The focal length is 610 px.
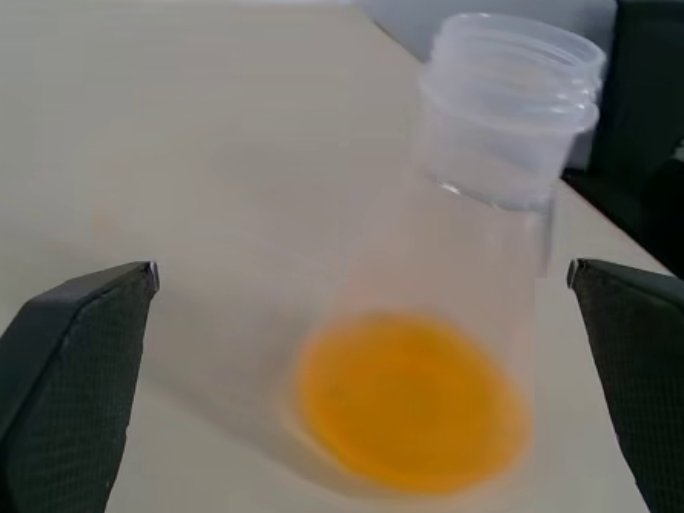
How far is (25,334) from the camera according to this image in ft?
0.223

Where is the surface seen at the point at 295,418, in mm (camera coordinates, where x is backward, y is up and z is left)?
(-250, -67, 19)

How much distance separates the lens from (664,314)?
7.5cm

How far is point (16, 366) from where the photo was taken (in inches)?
2.49

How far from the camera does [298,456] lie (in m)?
0.235

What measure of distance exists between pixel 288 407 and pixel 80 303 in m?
0.189

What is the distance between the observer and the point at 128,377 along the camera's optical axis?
0.287 ft

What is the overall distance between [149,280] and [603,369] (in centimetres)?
7.4

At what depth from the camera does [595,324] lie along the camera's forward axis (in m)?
0.095

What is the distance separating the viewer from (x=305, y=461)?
23.4cm

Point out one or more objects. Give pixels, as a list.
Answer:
- orange liquid [412, 400]

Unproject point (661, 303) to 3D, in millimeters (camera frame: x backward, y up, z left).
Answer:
(-76, -6, -40)

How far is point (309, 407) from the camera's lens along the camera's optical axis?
25.4 cm
